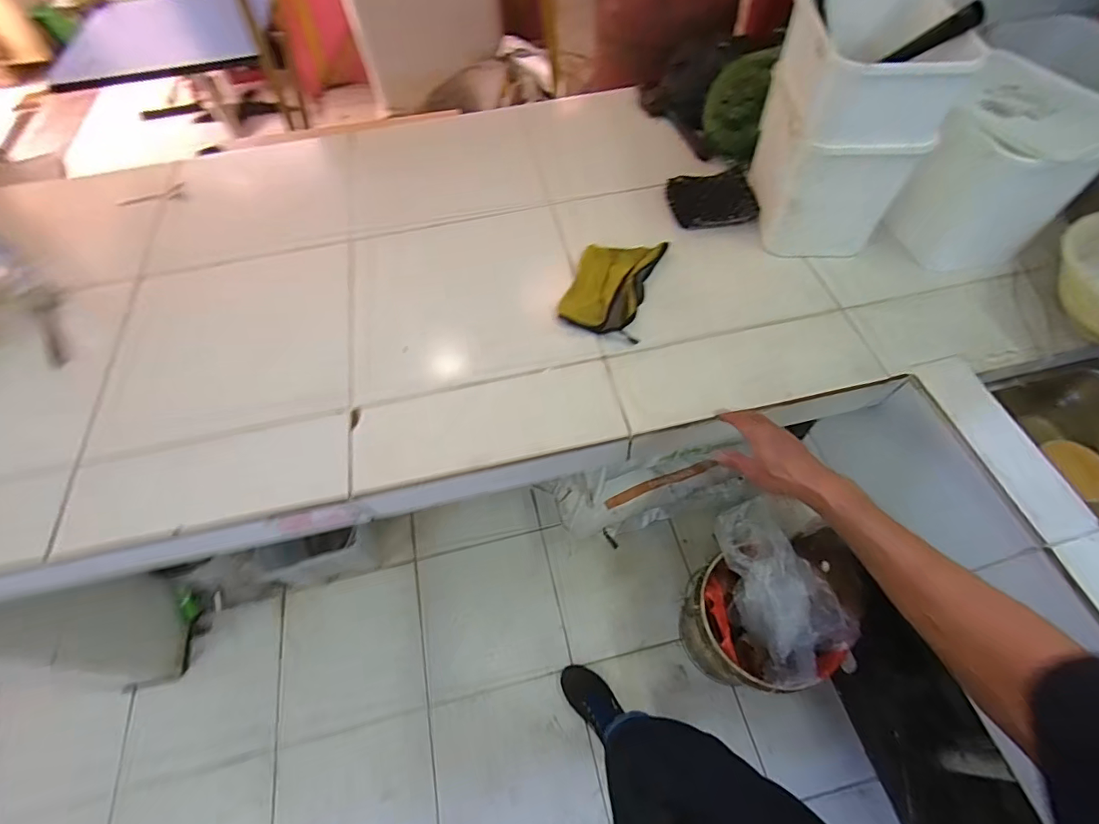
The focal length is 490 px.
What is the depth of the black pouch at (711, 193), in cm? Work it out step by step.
Edge pixels: (669, 208), (753, 193)
Physical size ~ 16.5 cm
Size in the image = sqrt((753 - 669)**2 + (208 - 193)**2) = 85 px
Depth = focal length * physical size / size in the image = 490 * 16.5 / 85 = 95.1 cm
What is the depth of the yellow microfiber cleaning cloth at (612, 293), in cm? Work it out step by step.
Edge pixels: (665, 242), (632, 343)
Physical size ~ 18.5 cm
Size in the image = sqrt((665 - 632)**2 + (343 - 242)**2) = 106 px
Depth = focal length * physical size / size in the image = 490 * 18.5 / 106 = 85.5 cm
